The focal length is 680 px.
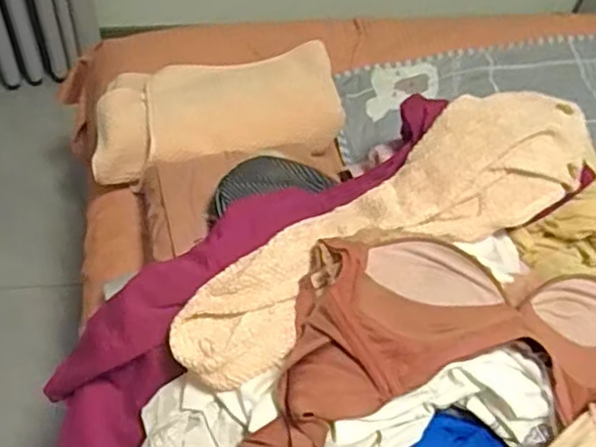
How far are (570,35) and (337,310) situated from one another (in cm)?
88.3

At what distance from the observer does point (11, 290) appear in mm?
1497

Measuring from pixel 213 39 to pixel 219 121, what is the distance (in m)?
0.27

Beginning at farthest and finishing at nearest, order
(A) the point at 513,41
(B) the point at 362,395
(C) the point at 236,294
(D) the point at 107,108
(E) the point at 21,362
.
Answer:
(E) the point at 21,362 > (A) the point at 513,41 > (D) the point at 107,108 > (C) the point at 236,294 > (B) the point at 362,395

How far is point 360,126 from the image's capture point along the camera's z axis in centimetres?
113.9

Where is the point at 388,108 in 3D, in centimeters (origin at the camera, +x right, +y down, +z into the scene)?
(14.9, -19.1, 115.0)

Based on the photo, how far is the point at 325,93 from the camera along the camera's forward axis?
1.03m

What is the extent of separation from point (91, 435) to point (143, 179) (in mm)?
382

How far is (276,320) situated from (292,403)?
113 millimetres

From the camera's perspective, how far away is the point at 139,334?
28.21 inches

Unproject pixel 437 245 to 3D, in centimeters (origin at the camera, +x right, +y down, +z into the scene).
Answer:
(13.7, 2.2, 68.3)

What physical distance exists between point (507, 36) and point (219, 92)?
574mm

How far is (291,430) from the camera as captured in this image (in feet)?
1.97

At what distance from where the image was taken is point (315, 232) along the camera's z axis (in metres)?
0.72

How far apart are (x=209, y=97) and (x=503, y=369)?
610 mm

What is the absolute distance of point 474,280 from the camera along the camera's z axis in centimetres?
66.9

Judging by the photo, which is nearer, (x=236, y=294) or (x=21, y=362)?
(x=236, y=294)

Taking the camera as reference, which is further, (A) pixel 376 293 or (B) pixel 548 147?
(B) pixel 548 147

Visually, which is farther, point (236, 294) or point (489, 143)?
point (489, 143)

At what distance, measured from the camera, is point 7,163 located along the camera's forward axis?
1.70 meters

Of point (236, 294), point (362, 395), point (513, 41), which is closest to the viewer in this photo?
point (362, 395)

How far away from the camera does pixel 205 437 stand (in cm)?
65.4

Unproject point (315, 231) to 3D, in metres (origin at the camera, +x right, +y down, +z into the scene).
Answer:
(0.017, 0.008, 0.723)
